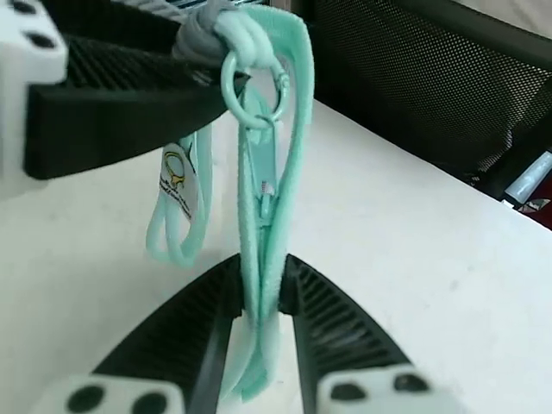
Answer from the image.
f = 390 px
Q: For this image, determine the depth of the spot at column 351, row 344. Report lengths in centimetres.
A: 9.0
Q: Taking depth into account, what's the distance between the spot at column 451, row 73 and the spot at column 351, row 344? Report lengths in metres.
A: 0.493
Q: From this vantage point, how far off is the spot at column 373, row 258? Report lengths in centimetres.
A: 37.1
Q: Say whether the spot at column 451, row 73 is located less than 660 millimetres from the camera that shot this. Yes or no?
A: yes
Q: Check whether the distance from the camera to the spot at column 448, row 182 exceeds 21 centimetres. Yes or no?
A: yes
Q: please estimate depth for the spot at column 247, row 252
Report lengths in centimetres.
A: 11.4
